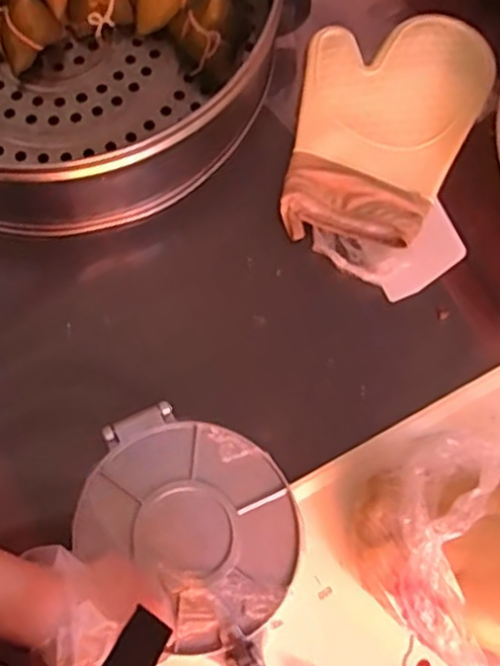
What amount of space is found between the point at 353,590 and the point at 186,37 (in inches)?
21.66

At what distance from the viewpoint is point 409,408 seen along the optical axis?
0.677m

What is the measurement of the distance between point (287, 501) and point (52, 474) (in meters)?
0.207

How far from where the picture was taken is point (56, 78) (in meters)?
0.751

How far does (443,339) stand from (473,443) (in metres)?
0.145

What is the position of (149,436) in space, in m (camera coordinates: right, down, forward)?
(-0.090, 0.092, 0.619)

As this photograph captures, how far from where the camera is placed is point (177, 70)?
0.742 meters

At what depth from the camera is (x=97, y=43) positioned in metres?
0.757

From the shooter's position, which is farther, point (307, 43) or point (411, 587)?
point (307, 43)

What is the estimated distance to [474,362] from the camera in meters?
0.693

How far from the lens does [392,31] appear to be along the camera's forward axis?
0.775 meters

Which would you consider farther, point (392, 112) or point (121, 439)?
point (392, 112)

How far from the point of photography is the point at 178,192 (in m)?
0.712

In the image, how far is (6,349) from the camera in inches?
25.26

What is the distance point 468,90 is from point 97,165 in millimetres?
397

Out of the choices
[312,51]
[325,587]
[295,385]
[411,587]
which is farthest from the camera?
[312,51]

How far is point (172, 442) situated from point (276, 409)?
0.368 feet

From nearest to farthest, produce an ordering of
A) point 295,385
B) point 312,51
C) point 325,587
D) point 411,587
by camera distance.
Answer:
point 411,587 → point 325,587 → point 295,385 → point 312,51

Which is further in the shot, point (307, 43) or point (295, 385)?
point (307, 43)

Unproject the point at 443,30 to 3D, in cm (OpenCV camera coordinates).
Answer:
(19.9, -31.4, 77.3)

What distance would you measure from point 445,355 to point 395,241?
11.8 centimetres

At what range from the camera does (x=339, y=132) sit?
2.380 ft

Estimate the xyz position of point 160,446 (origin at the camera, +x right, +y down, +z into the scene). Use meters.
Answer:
(-0.080, 0.101, 0.617)
